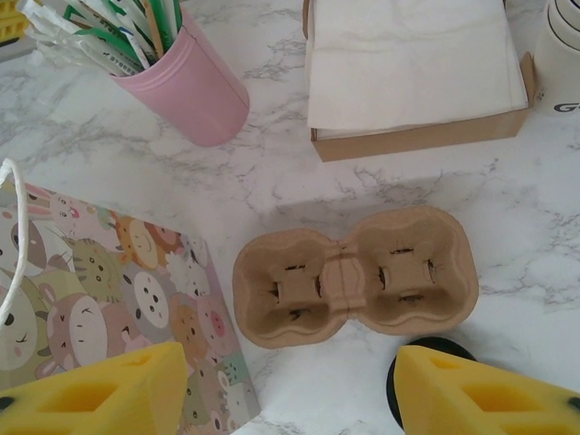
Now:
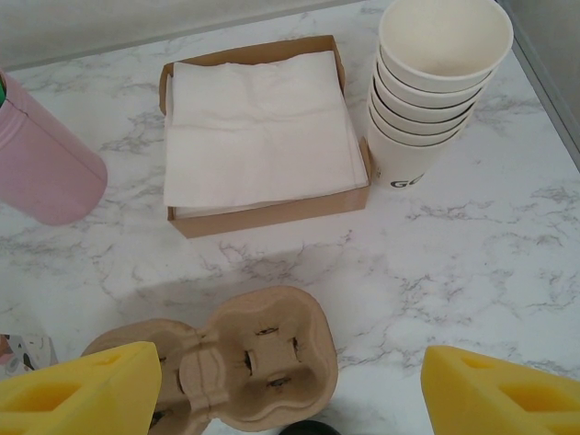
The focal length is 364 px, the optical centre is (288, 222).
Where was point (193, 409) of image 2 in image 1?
[332, 309]
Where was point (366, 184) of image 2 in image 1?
[525, 106]
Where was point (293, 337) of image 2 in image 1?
[428, 260]
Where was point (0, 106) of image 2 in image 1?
[178, 31]
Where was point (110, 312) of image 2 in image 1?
[254, 224]
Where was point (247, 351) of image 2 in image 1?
[381, 267]
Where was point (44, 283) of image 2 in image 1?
[199, 196]
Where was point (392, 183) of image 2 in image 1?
[557, 106]
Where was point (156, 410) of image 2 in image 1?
[296, 308]
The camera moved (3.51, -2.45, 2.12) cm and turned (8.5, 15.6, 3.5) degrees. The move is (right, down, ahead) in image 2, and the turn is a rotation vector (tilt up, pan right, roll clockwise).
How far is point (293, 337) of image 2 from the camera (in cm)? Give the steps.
Match in image 1: (428, 260)
Lens distortion: small
Without the rotation = (428, 260) rotated by (-8.5, -15.6, -3.5) degrees = (328, 306)
Parallax in x = 328 - 293 = 35 px
Pixels from centre = 328 - 288 = 40 px
Depth = (focal length * move right - pixels from centre * move ahead) / parallax = (364 * 3.51 - 40 * 2.12) / 35 = (1277.64 - 84.8) / 35 = 1192.84 / 35 = 34.1 cm
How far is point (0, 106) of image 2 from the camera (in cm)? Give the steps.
Match in image 1: (178, 31)
Lens distortion: small
Without the rotation = (178, 31) rotated by (-8.5, -15.6, -3.5) degrees = (58, 86)
Parallax in x = 58 - 0 = 58 px
Pixels from centre = 58 - 288 = -230 px
Depth = (focal length * move right - pixels from centre * move ahead) / parallax = (364 * 3.51 - (-230) * 2.12) / 58 = (1277.64 - (-487.6)) / 58 = 1765.24 / 58 = 30.4 cm
